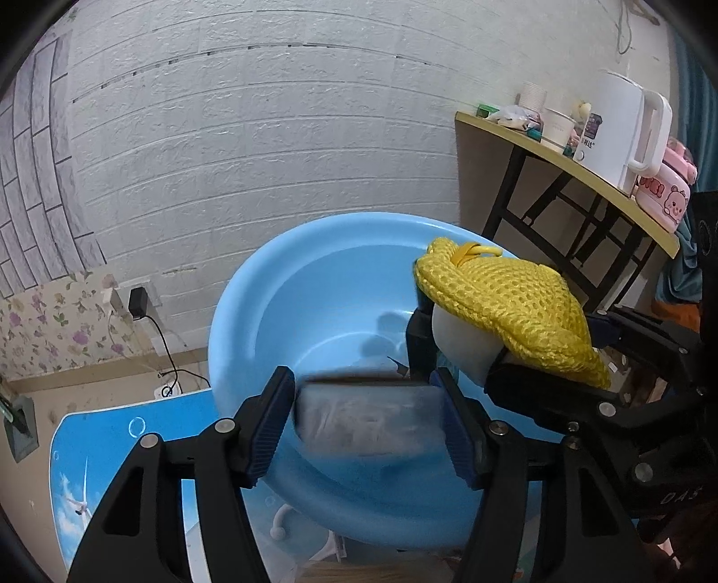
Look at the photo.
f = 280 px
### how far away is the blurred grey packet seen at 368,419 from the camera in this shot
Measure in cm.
Somewhere near 9.4cm.

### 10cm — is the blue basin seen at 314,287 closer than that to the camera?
nope

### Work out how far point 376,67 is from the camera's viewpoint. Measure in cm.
41.2cm from the camera.

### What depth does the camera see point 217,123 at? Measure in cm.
Maybe 38.7cm.

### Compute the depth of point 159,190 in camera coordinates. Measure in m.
Estimated at 0.417m.

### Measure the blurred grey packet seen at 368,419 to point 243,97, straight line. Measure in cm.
Best guess: 54.7cm.

